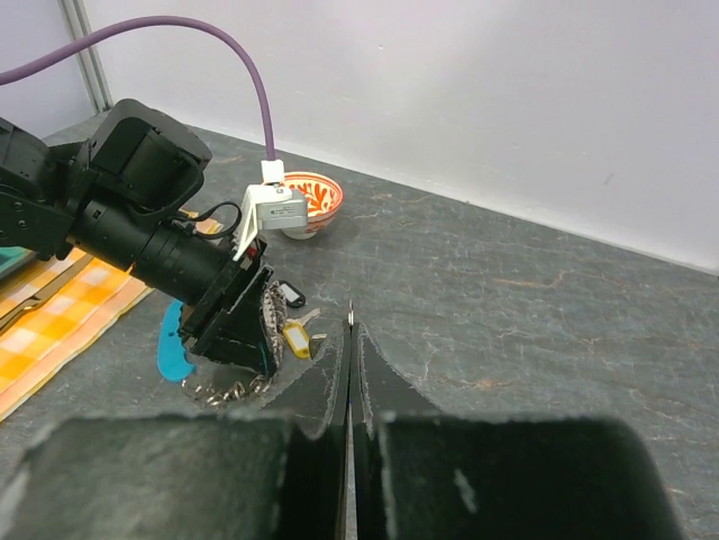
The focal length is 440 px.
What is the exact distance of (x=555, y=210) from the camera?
0.689 m

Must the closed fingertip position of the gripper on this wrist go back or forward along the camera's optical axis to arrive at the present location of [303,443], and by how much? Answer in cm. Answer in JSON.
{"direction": "back", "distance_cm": 10.7}

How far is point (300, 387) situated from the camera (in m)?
0.092

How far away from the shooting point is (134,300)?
49.5 cm

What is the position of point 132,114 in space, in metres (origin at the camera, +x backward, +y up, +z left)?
(-0.287, 0.104, 0.149)

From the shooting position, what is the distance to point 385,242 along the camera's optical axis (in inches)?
24.26

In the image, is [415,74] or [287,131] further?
[287,131]

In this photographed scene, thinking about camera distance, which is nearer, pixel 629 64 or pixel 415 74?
pixel 629 64

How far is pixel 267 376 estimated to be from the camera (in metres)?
0.415

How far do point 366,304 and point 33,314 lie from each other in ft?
1.201

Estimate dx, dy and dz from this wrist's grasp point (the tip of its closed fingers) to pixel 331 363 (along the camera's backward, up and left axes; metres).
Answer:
(0.042, -0.002, 0.004)

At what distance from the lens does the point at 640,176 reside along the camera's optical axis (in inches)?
24.15

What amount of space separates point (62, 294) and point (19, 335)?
2.47 inches

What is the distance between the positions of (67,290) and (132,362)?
139 mm

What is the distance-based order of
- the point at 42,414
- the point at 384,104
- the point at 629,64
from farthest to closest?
the point at 384,104, the point at 629,64, the point at 42,414

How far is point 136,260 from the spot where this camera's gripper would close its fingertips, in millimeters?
250

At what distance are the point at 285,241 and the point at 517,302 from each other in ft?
1.023

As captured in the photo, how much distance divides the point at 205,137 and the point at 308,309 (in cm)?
48.2

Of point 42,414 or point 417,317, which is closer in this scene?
point 42,414

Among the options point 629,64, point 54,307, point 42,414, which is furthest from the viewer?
point 629,64

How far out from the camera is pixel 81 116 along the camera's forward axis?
0.905 meters

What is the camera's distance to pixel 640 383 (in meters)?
0.465

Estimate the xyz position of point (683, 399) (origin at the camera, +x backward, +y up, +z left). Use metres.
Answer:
(-0.453, -0.134, -0.340)

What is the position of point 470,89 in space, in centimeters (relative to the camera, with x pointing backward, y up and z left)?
(-63.6, 26.5, -16.4)

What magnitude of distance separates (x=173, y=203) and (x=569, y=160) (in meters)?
0.558

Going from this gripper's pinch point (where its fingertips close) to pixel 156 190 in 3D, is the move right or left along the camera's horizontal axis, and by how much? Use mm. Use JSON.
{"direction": "left", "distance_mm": 142}

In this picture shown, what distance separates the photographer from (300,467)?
4.4 centimetres
